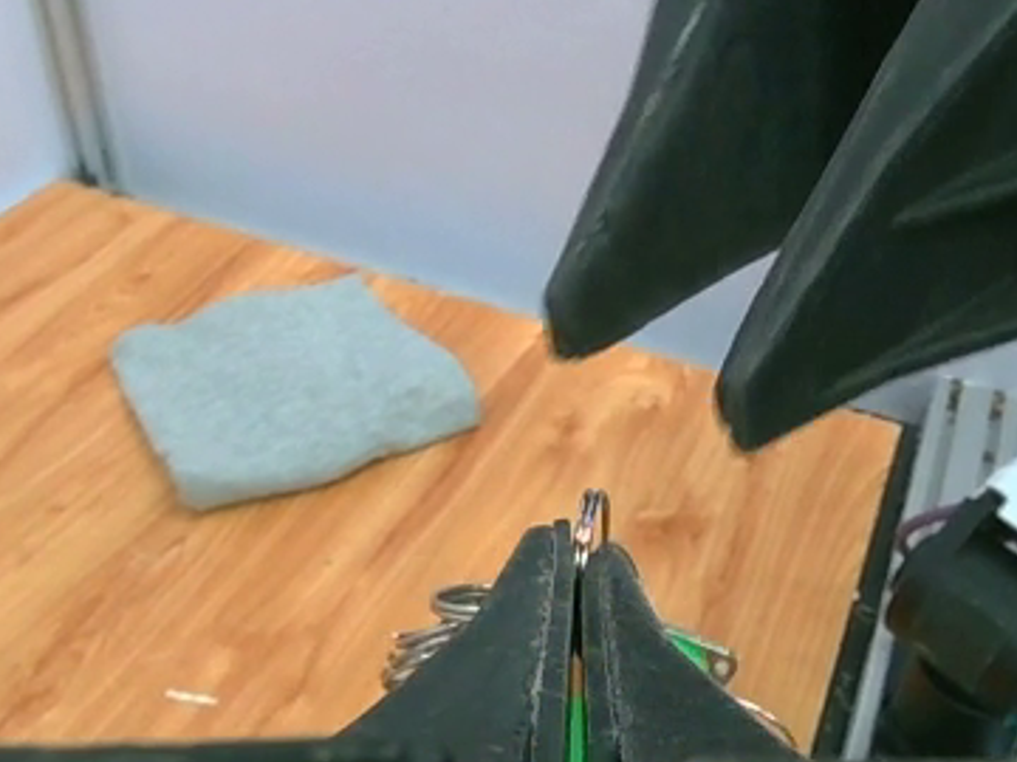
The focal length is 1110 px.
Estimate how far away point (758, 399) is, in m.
0.142
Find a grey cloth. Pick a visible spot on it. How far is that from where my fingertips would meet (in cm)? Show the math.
Where the fingertips would meet: at (577, 568), depth ~ 14.9 cm
Grey cloth: at (278, 390), depth ~ 69.8 cm
Forward = object depth - fingertip depth = 69.8 - 14.9 = 54.9 cm
Right of the fingertips ~ -19.2 cm
Down from the fingertips ~ -4.4 cm
Distance = sqrt(forward**2 + right**2 + down**2) = sqrt(54.9**2 + (-19.2)**2 + (-4.4)**2) = 58.3 cm
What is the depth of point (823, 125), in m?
0.194
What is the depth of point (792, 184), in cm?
19.4
